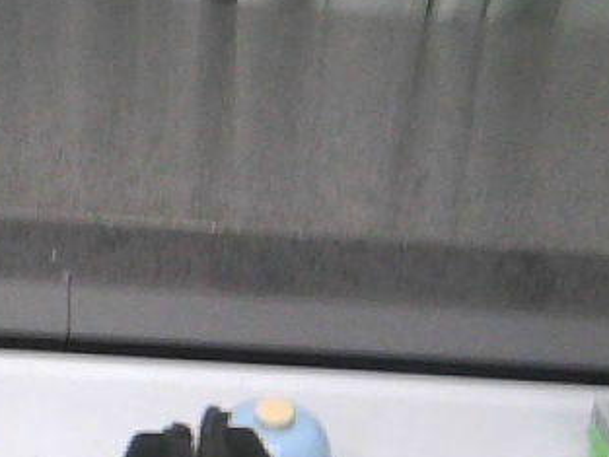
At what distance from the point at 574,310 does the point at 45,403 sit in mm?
300

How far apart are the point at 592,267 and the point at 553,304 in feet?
0.095

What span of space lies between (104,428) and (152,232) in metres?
0.109

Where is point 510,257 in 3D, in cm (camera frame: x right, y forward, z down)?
(11.2, 54.0, 1.6)

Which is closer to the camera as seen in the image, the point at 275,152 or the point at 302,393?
the point at 302,393

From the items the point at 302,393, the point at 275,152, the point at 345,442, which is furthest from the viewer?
the point at 275,152

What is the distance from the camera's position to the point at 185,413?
516 millimetres

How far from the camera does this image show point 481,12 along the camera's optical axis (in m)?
1.149

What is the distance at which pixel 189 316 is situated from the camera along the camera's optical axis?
553mm

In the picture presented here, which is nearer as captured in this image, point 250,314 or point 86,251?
point 86,251

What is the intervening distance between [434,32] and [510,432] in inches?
24.73

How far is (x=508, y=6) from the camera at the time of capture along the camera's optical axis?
1145 millimetres

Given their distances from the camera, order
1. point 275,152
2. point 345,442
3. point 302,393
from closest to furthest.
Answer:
point 345,442, point 302,393, point 275,152

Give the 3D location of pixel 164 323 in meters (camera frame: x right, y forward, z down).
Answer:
(-0.082, 0.553, 0.056)

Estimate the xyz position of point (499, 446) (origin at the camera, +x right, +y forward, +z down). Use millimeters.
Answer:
(104, 528, 118)

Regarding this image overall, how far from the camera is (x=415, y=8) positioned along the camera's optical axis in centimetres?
113.5

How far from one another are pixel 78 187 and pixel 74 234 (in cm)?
4.8

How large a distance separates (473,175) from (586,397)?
0.512 ft

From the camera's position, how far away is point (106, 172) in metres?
0.578

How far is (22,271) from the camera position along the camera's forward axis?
51.9cm

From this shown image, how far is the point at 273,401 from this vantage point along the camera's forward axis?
465mm

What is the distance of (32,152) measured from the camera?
0.592 meters
